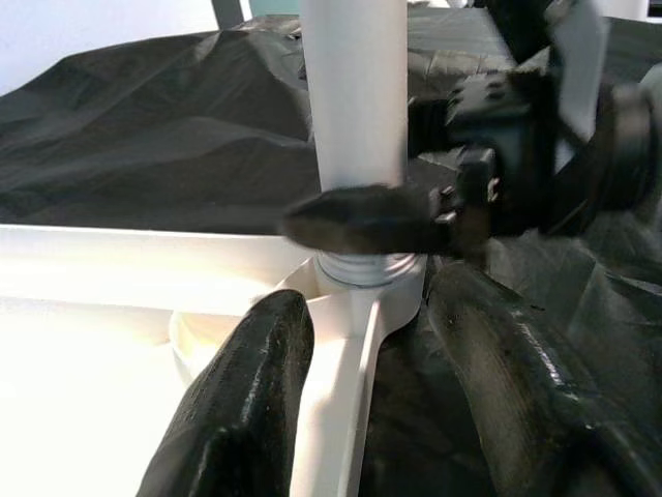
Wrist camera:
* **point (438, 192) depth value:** 0.160 metres
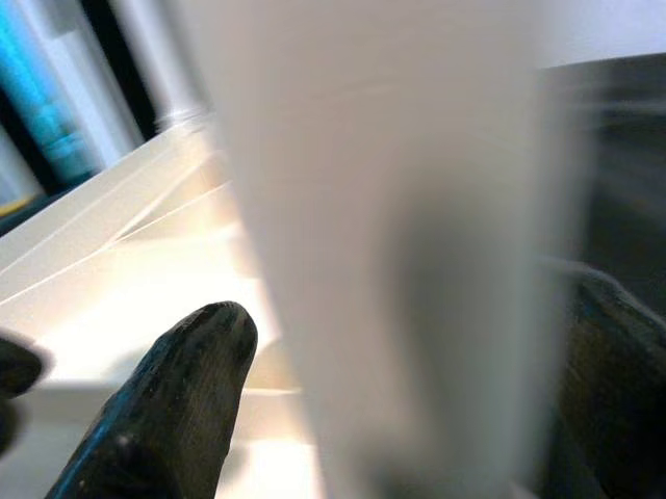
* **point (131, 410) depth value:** 0.061 metres
